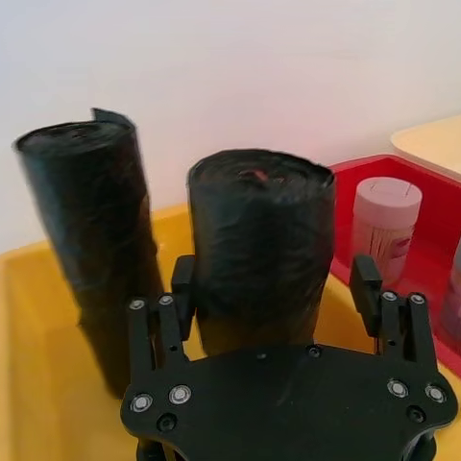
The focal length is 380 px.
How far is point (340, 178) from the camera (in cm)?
36.6
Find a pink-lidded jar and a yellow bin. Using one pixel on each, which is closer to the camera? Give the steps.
Pink-lidded jar: pixel (388, 202), depth ≈ 28.1 cm
Yellow bin: pixel (51, 412), depth ≈ 21.7 cm
Depths: 21.7 < 28.1
Closer to the camera: yellow bin
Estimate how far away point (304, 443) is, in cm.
8.9
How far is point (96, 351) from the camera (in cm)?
20.9
